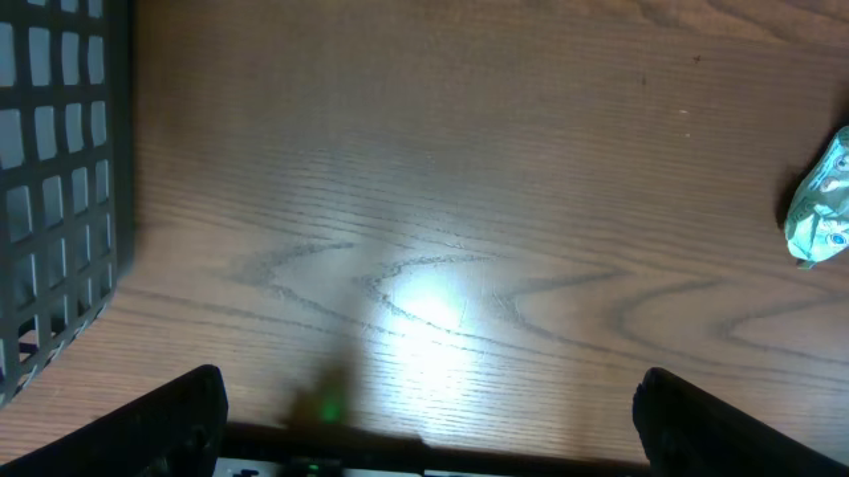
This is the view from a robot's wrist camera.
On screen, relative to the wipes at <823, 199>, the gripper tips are lower.
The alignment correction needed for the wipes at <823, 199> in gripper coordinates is 285mm right and 37mm down.
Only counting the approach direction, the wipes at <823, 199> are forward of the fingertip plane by 219mm.
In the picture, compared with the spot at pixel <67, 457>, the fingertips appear higher.
